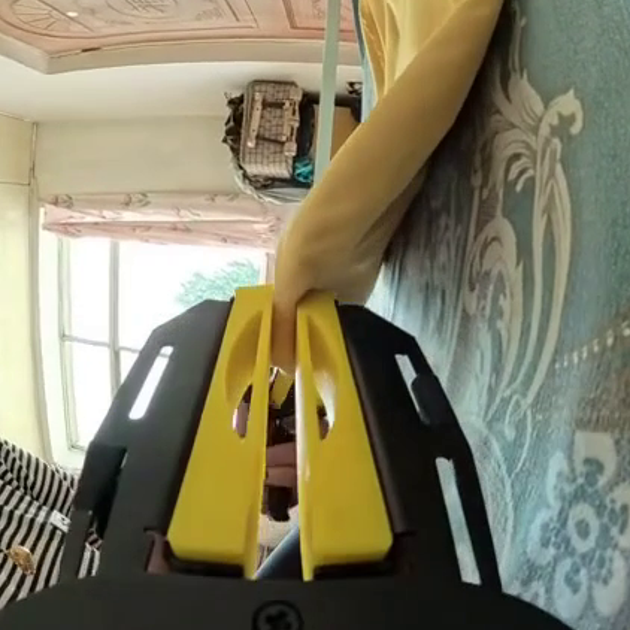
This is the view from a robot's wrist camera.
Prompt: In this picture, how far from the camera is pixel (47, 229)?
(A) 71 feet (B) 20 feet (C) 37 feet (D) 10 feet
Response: (D) 10 feet

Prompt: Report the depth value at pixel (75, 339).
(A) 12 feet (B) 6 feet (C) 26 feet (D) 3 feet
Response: (A) 12 feet

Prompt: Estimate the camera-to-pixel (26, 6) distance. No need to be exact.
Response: 4 feet.

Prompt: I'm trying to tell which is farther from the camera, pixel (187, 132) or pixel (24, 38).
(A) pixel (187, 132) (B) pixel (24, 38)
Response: (A) pixel (187, 132)

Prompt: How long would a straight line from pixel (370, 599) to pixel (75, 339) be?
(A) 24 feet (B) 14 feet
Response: (B) 14 feet

